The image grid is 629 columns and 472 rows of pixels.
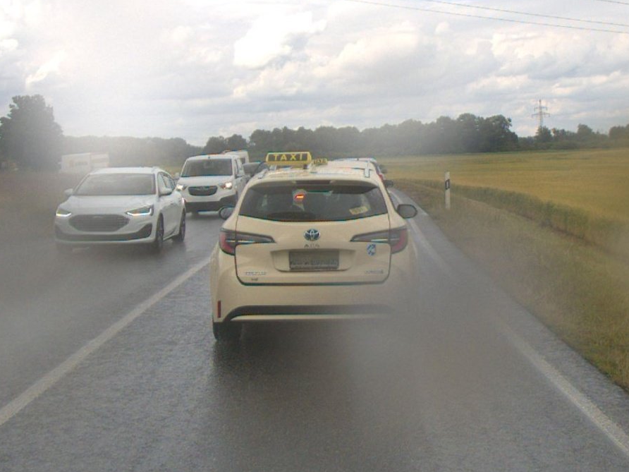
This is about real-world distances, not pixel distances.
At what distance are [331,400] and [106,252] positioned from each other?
506 inches

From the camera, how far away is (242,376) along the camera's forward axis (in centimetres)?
846

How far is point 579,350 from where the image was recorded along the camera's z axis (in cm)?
950

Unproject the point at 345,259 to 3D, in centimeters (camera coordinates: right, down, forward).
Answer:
(24, 18, 884)

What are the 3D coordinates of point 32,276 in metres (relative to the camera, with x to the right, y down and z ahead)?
(-3.85, 0.53, 15.65)

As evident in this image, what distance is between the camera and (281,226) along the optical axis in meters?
8.82

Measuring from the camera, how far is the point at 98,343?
32.4 feet

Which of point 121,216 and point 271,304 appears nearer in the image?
point 271,304

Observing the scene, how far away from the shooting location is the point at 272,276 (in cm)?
879

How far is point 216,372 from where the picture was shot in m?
8.56

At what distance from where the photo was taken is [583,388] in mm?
7721

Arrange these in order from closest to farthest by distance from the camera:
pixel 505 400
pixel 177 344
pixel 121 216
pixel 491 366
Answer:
pixel 505 400, pixel 491 366, pixel 177 344, pixel 121 216

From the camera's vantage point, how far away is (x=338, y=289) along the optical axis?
343 inches

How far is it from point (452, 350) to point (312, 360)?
1222mm

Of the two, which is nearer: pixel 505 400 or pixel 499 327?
pixel 505 400

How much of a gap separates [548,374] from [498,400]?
0.87 meters

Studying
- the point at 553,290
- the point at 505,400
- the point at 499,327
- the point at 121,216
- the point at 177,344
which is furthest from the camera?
the point at 121,216

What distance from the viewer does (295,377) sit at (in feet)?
27.9

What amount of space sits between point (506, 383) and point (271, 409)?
189cm

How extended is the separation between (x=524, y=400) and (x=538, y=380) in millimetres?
727

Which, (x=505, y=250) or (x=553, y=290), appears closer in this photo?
(x=553, y=290)

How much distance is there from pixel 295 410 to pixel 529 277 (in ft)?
21.1

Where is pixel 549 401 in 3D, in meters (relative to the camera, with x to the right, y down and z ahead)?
(1.51, 1.00, 7.35)
